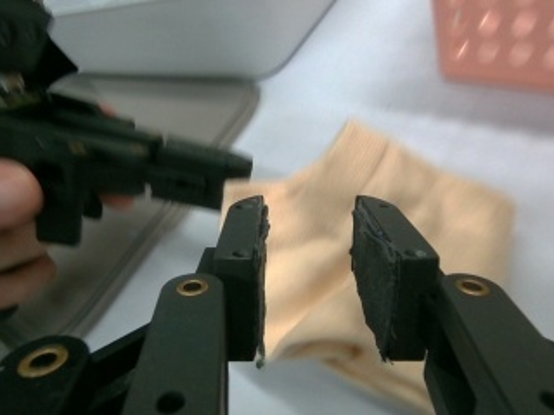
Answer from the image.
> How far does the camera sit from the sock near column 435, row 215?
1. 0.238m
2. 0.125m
2. 0.125m
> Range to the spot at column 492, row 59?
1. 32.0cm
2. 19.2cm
2. 19.2cm
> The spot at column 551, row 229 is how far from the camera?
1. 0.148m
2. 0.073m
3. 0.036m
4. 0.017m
1. 0.148m
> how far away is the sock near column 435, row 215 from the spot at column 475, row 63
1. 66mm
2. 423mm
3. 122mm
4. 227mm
3. 122mm
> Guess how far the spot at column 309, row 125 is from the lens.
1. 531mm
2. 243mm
2. 243mm
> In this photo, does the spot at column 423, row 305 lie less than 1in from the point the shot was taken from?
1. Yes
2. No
2. No
